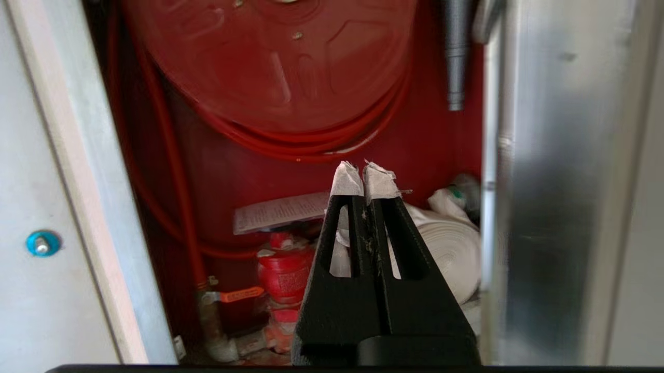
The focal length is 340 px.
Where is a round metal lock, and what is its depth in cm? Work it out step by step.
Location: (42, 242)
Edges: (43, 230), (43, 256)
Span in pixels = 256 − 230 = 26 px
Actual span ≈ 4.9 cm
Depth = focal length × actual span / span in pixels = 340 × 4.9 / 26 = 64.1 cm
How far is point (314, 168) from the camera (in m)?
0.67
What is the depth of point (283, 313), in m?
0.59
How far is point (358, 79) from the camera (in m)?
0.50
